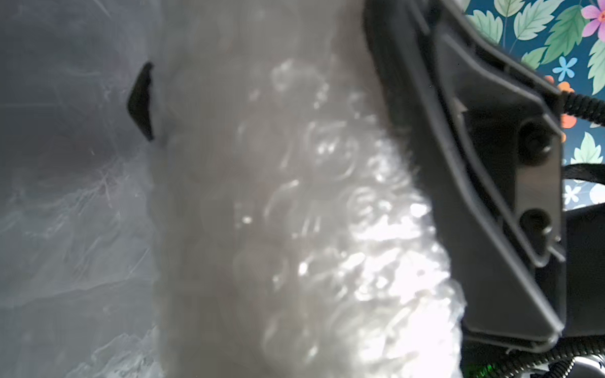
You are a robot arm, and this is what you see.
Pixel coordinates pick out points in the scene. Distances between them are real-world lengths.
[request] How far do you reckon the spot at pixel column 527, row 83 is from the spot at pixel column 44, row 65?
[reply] Approx. 18.6cm.
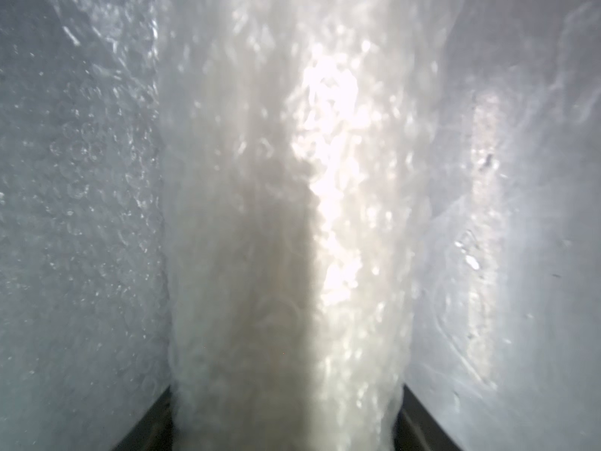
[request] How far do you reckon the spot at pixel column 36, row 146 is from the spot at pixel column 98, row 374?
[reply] Approx. 11.6cm.
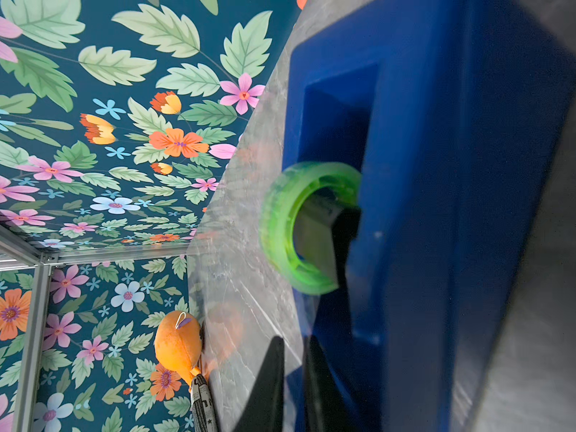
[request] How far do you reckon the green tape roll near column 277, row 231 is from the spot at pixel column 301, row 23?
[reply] Approx. 20.4cm.
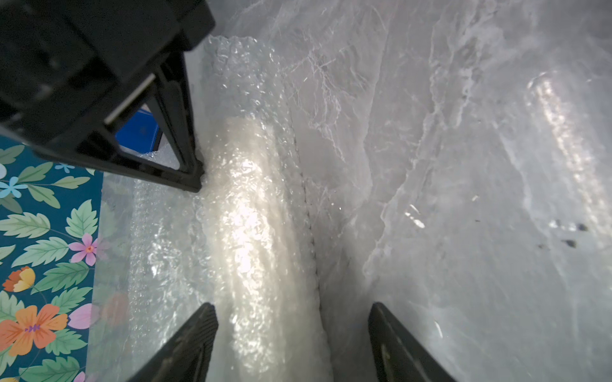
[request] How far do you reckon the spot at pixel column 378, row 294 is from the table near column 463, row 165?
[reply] Approx. 8.5cm.
